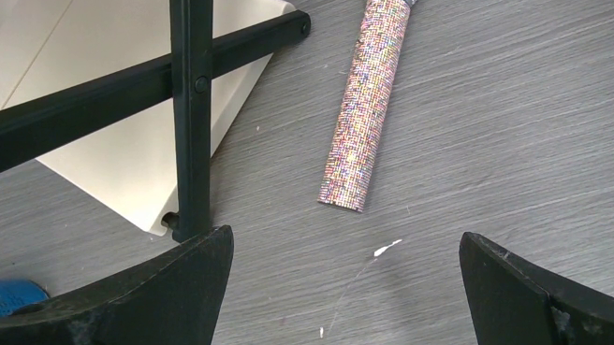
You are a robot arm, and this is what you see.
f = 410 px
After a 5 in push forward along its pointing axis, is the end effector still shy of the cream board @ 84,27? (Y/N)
Y
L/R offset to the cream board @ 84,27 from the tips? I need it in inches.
10.7 in left
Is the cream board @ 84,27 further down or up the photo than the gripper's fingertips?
up
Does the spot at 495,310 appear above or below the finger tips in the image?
below
